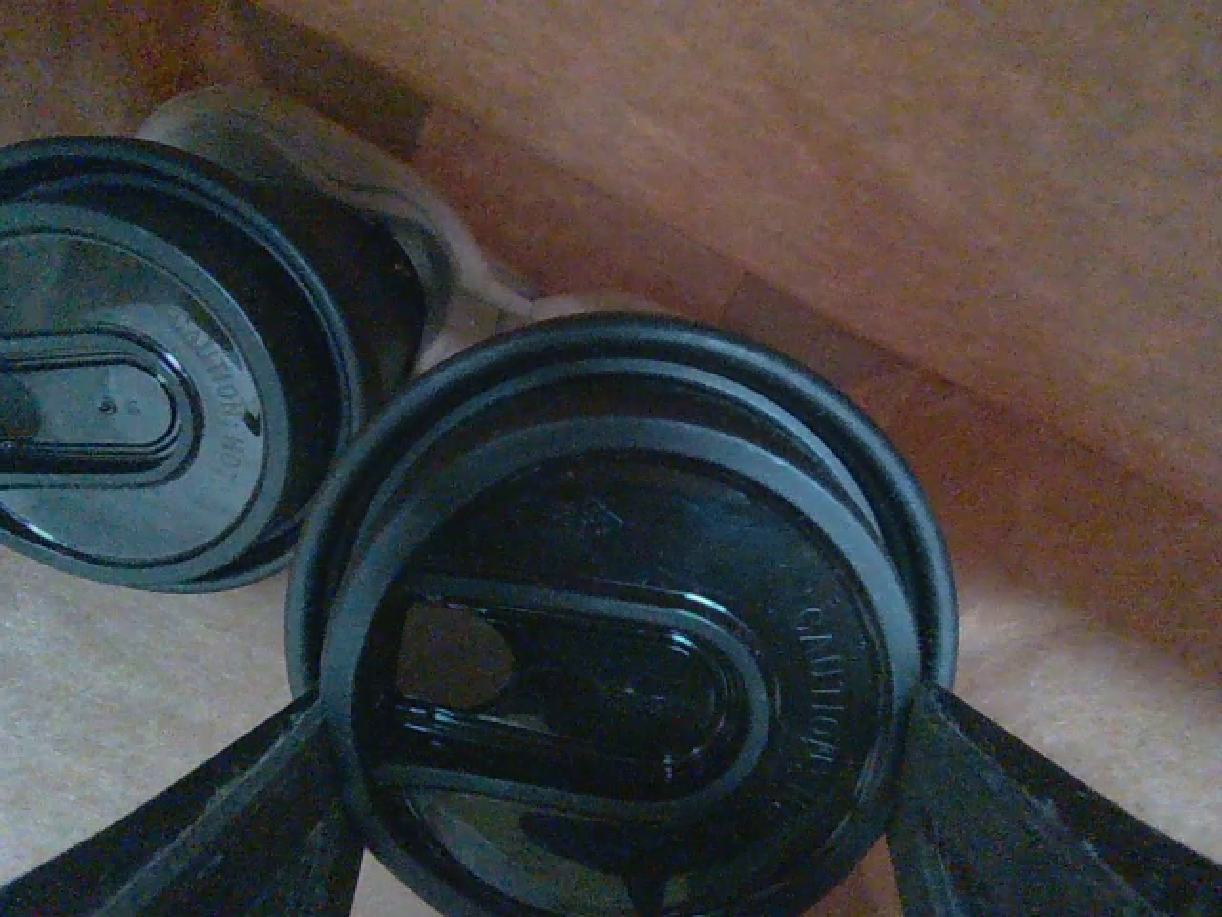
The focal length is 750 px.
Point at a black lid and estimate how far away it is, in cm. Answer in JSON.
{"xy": [621, 577], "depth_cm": 8.7}
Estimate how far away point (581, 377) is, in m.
0.092
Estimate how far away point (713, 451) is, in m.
0.081
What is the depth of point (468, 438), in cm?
8.5
